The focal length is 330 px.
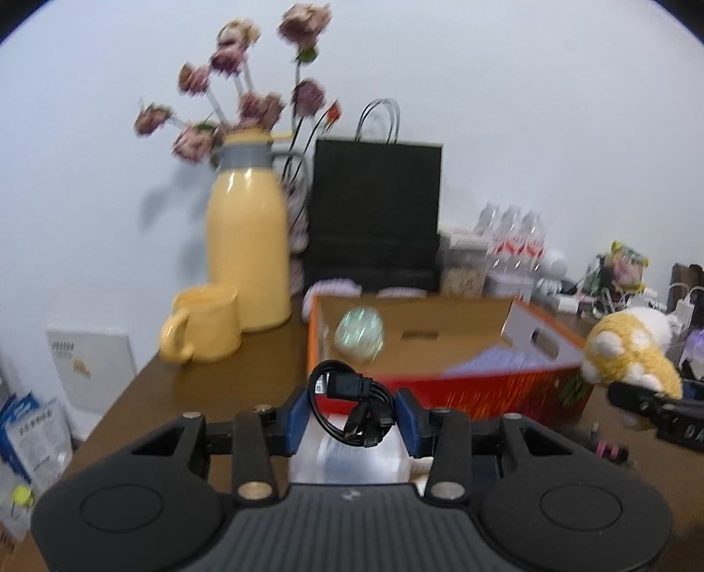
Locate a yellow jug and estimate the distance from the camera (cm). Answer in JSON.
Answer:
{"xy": [247, 246], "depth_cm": 45.3}

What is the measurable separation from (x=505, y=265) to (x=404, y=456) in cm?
63.6

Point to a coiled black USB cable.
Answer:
(349, 406)

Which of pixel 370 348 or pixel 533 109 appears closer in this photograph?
pixel 370 348

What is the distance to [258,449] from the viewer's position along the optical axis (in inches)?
3.00

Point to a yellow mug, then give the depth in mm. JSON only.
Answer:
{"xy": [204, 328], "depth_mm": 388}

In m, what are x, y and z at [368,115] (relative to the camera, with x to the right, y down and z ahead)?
(0.036, -0.445, 0.625)

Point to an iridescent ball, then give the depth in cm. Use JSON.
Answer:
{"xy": [359, 334], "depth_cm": 39.9}

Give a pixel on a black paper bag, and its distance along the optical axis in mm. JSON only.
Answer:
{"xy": [374, 211], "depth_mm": 604}

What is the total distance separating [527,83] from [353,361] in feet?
2.640

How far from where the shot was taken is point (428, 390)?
268 millimetres

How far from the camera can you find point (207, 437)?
0.295 feet

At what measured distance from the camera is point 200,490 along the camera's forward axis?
55 millimetres

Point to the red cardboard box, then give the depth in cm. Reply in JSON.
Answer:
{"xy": [462, 389], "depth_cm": 27.1}

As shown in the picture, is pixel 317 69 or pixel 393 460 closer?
pixel 393 460

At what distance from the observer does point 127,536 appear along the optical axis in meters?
0.037

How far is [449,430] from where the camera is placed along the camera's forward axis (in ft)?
0.287

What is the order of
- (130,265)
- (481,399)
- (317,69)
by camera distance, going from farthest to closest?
(130,265) → (317,69) → (481,399)

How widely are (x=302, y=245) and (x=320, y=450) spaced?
18.92 inches

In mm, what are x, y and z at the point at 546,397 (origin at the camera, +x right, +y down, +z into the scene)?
(203, 84, 291)

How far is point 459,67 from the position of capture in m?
0.575

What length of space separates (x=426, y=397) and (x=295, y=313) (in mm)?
348

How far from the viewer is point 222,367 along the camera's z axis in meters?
0.392
